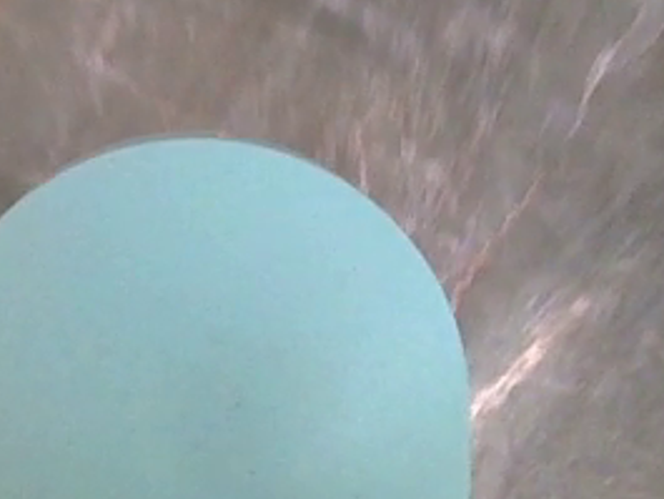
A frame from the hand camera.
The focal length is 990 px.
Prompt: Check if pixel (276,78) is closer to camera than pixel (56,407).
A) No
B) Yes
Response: A

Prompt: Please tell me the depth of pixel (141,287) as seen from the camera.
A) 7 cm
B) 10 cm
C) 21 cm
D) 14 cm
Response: A

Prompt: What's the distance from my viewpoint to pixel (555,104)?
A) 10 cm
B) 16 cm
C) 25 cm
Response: B

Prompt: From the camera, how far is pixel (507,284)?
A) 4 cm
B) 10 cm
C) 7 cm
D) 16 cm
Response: D

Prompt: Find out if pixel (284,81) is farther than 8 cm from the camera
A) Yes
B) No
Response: A

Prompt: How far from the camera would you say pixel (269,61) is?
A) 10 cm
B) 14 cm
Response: B

